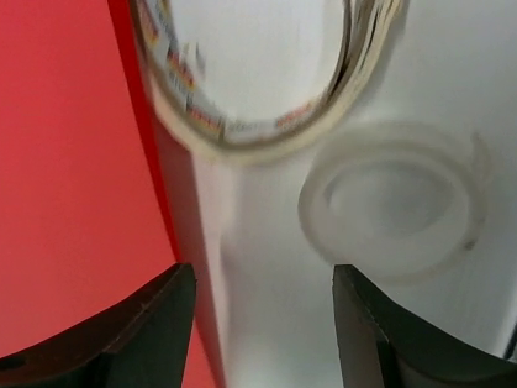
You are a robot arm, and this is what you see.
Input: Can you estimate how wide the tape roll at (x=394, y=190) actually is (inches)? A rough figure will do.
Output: Approximately 2 inches
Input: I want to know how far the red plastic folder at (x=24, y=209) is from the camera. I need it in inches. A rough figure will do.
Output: Approximately 7 inches
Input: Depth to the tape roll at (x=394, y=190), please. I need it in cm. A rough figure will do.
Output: Approximately 16 centimeters
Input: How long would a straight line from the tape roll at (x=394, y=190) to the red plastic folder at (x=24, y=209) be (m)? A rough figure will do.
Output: Approximately 0.13 meters
